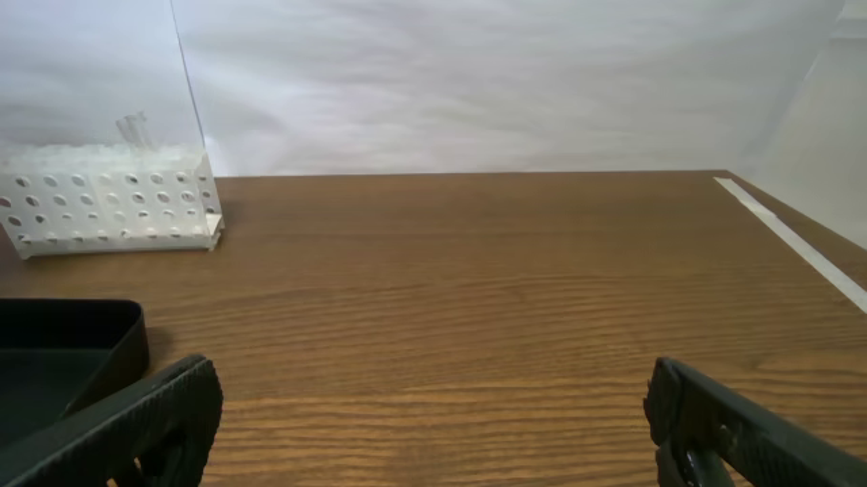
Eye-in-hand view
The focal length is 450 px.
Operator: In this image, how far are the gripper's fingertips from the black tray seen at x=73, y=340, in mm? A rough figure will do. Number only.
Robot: 348
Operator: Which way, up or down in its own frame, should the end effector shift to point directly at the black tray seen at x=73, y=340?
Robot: down
